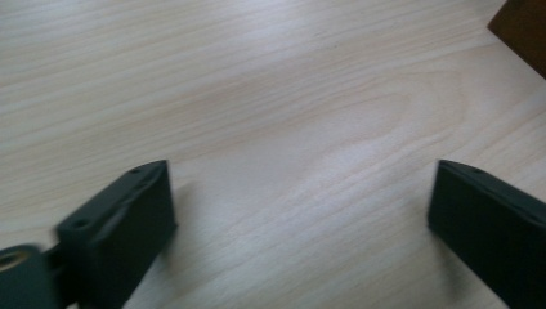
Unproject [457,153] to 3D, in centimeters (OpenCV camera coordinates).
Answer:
(7.4, 0.0, 11.0)

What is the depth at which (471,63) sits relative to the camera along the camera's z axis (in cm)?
13.1

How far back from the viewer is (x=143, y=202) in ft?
0.226

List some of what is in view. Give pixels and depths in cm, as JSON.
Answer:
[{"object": "box", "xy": [524, 30], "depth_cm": 12.7}]

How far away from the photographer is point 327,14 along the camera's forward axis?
146mm

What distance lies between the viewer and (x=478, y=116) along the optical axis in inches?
4.65

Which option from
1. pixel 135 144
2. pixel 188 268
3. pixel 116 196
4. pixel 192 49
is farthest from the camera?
pixel 192 49

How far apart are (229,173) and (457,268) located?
0.278 ft

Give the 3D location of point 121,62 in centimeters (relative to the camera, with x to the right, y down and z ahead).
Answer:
(-7.1, -4.4, 13.2)

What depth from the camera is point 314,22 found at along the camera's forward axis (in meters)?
0.144

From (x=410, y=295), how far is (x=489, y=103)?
0.091 meters

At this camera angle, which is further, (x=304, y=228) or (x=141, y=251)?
(x=304, y=228)

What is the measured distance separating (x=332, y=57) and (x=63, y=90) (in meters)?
0.124

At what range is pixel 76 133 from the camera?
11.5 cm

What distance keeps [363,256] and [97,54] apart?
148 mm

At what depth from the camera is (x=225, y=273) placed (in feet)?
0.296

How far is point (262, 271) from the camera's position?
0.091 m

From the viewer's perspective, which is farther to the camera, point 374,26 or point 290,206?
point 374,26
